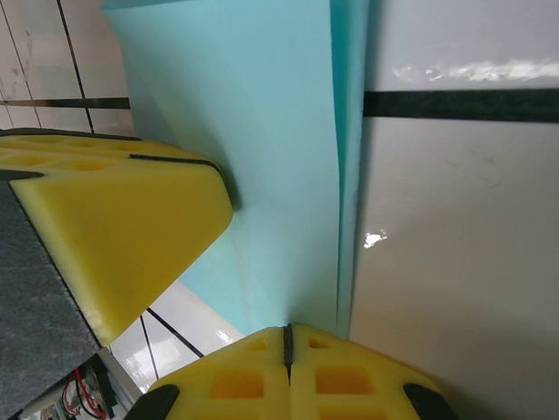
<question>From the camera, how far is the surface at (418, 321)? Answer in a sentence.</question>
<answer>That's 2.6 inches.</answer>
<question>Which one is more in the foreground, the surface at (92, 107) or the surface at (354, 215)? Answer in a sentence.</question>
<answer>The surface at (354, 215) is closer to the camera.</answer>
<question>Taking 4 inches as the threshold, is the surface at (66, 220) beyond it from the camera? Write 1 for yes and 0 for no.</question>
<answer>0</answer>
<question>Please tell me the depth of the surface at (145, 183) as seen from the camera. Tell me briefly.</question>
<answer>About 2.9 inches from the camera.</answer>
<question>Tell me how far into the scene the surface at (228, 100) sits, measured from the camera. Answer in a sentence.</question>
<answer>It's 3.2 inches away.</answer>
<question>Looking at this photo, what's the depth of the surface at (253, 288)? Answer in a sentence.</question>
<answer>That's 4.0 inches.</answer>
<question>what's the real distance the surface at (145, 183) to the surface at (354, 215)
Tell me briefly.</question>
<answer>Roughly 1.6 inches in a straight line.</answer>
